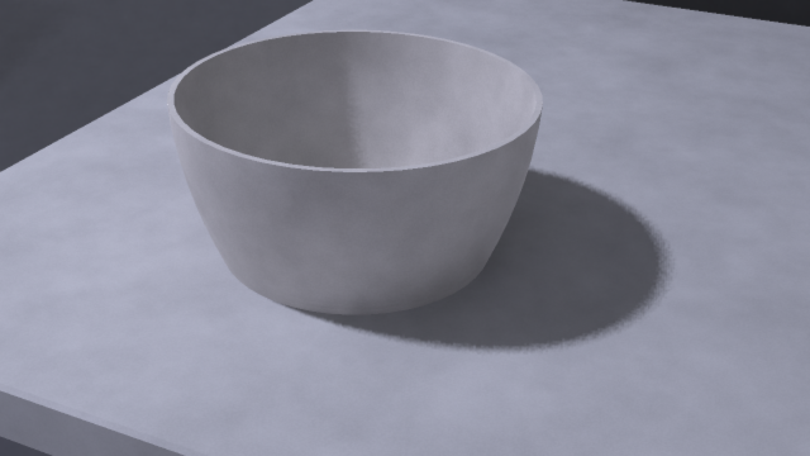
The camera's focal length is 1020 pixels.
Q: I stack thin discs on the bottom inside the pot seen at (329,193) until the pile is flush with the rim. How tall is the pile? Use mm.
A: About 79 mm.
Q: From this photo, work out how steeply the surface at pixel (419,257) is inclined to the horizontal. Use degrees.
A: About 75°.
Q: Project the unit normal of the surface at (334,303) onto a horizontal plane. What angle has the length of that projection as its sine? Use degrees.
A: About 69°.
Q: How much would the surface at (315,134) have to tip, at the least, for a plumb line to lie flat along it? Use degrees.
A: About 17°.
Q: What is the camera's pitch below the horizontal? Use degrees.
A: About 29°.
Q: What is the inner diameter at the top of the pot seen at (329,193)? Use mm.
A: About 168 mm.
